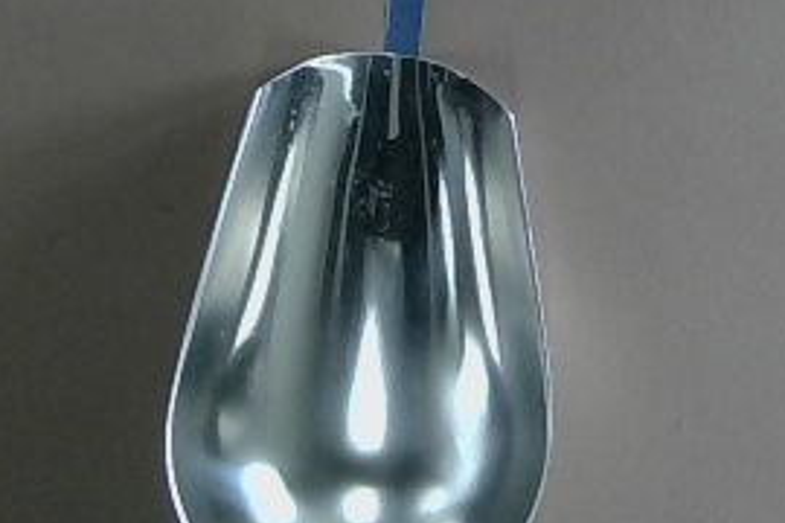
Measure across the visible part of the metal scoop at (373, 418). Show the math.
Physical span ~ 9.7 cm
Edge pixels: (170, 418), (548, 418)
Apparent span = 548 - 170 = 378 px
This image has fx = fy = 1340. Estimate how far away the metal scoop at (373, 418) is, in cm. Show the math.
Distance from the camera = focal length * physical span / apparent span = 1340 * 9.7 / 378 = 34.4 cm
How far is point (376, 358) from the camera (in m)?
0.355
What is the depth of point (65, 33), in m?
0.377
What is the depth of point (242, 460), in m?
0.348
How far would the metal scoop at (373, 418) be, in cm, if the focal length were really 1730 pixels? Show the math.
Distance from the camera = focal length * physical span / apparent span = 1730 * 9.7 / 378 = 44.4 cm
